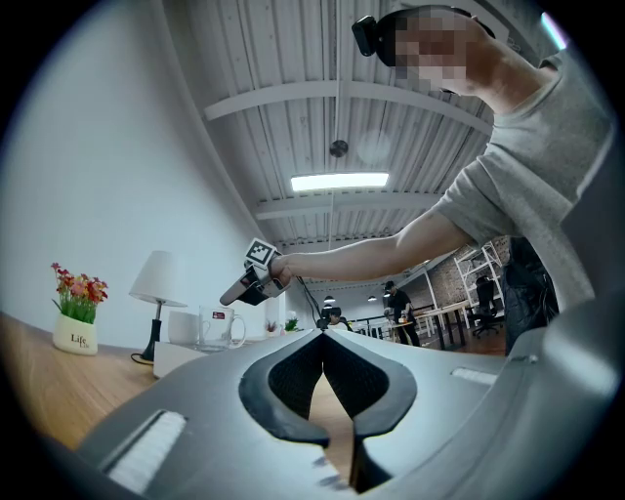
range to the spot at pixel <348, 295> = 3.56 m
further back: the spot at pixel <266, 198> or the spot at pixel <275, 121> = The spot at pixel <266, 198>
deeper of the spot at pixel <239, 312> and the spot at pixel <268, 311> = The spot at pixel <268, 311>
